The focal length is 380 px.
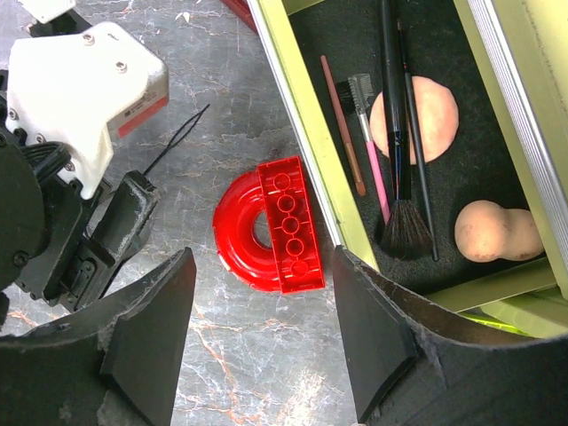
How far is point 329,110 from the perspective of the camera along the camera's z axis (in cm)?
28.3

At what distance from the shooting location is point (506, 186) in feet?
0.881

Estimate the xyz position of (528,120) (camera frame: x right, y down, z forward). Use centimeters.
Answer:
(9.8, -3.7, 15.7)

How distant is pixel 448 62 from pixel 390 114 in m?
0.064

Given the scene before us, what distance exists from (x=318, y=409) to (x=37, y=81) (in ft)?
0.917

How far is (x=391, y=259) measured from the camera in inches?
10.72

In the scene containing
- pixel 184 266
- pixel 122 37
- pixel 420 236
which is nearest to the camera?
pixel 184 266

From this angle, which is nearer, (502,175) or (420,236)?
(420,236)

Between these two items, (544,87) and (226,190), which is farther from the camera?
(226,190)

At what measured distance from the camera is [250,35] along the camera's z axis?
30.7cm

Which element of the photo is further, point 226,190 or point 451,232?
point 226,190

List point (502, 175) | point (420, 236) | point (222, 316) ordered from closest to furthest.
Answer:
point (420, 236) < point (502, 175) < point (222, 316)

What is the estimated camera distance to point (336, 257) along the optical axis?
0.142m

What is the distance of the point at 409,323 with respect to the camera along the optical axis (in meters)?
0.078

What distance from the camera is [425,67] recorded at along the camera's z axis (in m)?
0.275

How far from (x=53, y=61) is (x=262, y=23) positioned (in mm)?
126

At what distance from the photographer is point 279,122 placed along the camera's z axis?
11.91 inches

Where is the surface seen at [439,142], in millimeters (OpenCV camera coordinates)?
(104, -47, 261)

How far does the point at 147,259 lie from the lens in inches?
12.04

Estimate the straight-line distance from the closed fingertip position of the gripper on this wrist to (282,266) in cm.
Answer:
13.7

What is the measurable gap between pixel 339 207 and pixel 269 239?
3.62 inches

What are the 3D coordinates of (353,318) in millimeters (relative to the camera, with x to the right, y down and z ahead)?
(21, 32, 116)

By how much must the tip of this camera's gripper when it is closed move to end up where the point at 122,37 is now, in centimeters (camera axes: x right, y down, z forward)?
(-6.4, -9.5, 1.8)

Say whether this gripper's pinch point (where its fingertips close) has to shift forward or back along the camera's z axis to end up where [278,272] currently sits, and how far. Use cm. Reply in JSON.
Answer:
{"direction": "forward", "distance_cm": 12.9}

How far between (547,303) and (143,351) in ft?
0.693

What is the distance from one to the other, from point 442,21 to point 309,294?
21.9 cm

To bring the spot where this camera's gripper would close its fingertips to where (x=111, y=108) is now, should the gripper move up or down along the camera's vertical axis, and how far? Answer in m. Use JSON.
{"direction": "up", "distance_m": 0.061}
